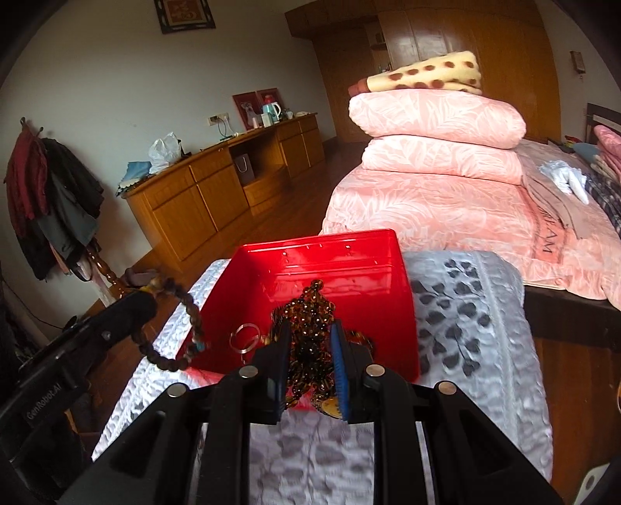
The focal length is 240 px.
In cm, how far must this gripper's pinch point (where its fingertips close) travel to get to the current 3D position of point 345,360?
4.3

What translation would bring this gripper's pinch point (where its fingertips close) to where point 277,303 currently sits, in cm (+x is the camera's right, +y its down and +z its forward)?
(-5.1, 2.3, 23.2)

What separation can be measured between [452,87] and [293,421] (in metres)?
0.996

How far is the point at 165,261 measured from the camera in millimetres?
1626

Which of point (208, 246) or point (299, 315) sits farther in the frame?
point (208, 246)

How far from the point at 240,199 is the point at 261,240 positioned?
0.463 metres

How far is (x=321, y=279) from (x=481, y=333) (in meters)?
0.251

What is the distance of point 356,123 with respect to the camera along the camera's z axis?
2.563ft

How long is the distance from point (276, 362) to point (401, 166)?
86.5cm

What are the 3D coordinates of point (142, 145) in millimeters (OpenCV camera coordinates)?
(-1355, -964, 1386)

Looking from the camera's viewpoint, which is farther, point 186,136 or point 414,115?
point 186,136

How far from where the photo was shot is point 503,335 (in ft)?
0.693

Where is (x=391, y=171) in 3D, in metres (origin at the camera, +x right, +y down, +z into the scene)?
(0.302, -0.349, 0.815)

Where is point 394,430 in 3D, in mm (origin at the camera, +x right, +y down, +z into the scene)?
(23, 45, 50)

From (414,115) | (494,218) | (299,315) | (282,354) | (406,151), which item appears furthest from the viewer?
(406,151)

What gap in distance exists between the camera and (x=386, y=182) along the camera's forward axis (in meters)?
0.760

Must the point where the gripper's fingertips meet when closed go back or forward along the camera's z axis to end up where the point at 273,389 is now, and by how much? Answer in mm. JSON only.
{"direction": "back", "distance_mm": 56}

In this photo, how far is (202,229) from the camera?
1594mm

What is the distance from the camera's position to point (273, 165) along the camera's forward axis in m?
2.243

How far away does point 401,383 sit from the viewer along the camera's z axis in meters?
0.070

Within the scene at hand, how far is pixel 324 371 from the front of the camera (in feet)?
0.365

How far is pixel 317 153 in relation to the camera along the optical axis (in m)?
2.656

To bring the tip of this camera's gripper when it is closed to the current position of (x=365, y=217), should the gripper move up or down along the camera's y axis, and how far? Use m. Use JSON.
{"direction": "up", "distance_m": 0.186}

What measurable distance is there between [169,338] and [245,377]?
35.6 cm

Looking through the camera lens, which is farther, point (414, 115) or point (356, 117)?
point (356, 117)

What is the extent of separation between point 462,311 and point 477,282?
64 millimetres

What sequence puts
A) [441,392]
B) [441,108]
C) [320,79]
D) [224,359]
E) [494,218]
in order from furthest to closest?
1. [320,79]
2. [441,108]
3. [494,218]
4. [224,359]
5. [441,392]
